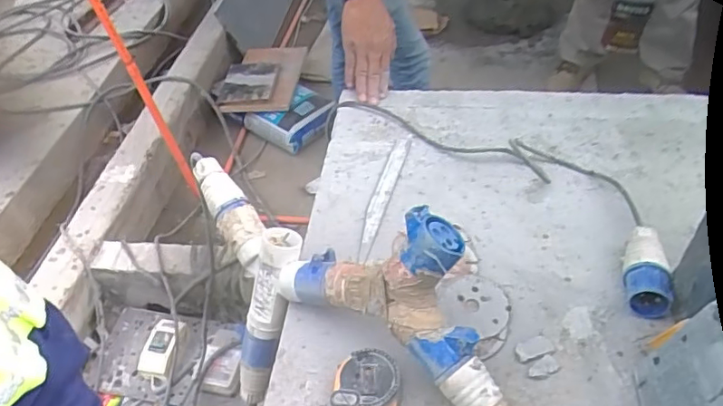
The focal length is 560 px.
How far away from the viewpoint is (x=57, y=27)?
2.377 metres

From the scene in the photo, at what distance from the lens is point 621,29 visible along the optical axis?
5.932 feet

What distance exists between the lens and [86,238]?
144.5cm

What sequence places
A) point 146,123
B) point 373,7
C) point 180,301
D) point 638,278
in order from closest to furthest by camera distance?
point 638,278 < point 373,7 < point 180,301 < point 146,123

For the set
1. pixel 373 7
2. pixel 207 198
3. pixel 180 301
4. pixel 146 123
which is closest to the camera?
pixel 207 198

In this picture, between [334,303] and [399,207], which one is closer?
[334,303]

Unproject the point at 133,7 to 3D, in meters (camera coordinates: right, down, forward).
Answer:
(-1.016, -0.871, 2.479)

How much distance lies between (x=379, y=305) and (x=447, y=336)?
3.03 inches

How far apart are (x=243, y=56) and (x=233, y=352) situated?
1153 millimetres

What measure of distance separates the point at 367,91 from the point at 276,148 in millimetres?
971

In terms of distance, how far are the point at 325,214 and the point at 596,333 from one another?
372 millimetres

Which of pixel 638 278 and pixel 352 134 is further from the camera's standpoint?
pixel 352 134

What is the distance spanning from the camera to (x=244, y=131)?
6.282 ft

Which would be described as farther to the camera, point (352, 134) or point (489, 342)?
point (352, 134)

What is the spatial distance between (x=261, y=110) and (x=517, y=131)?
1.182 meters

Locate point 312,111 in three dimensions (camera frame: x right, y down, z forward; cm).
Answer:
(-16.2, -30.3, 182.9)

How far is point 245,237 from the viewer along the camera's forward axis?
681 mm

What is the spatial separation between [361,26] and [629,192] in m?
0.473

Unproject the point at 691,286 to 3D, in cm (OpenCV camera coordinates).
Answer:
(33.5, 8.5, 56.4)

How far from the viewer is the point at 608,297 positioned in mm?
630

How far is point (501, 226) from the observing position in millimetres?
728

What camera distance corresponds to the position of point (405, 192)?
0.780 m

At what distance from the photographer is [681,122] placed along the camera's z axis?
830 millimetres
